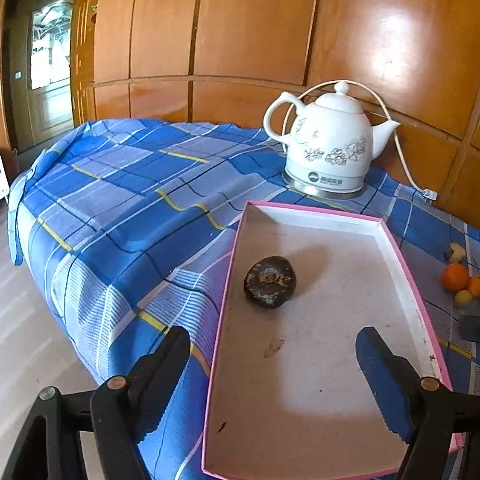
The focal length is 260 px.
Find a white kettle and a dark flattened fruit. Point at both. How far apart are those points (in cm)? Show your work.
White kettle: at (327, 148), depth ≈ 37.4 cm
Dark flattened fruit: at (269, 281), depth ≈ 23.3 cm
Difference across the image ≈ 20.9 cm
Depth difference = 37.4 − 23.3 = 14.1 cm
Straight-line distance = √(difference across the image² + depth difference²) = √(20.9² + 14.1²) = 25.2 cm
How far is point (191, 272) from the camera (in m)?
0.253
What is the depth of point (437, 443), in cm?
4.5
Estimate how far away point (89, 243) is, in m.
0.264
